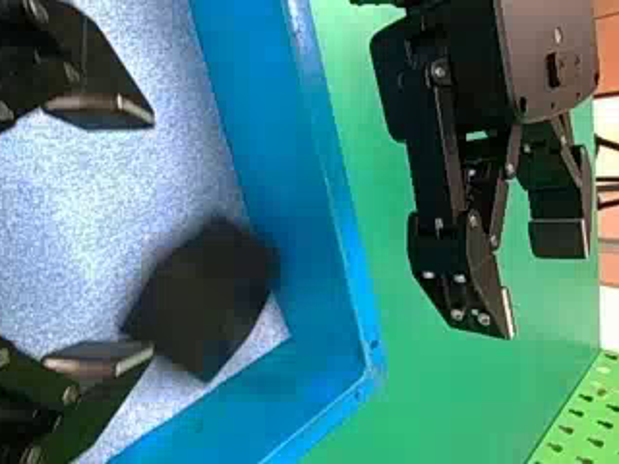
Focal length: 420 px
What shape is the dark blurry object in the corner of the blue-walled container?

It looks roughly like a block with angular, blurred edges.

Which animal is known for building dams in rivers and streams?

The beaver

nearer the camera? the spot at (256,140) or the spot at (540,130)

the spot at (540,130)

Depth of the spot near (204,296) from the viewer?

roughly 29 cm

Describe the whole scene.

A blue-walled bin with a pale speckled bottom sits on a green surface, and a dark, blurry block is inside it. Black gripper fingers reach in from the left edge, and another black robotic gripper is at the upper right. A light green panel with holes is in the lower right corner.

What depth does the camera see the spot at (269,414) at?

roughly 27 cm

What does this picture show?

It shows black robotic grippers around a blue bin that holds a dark, blurry object.

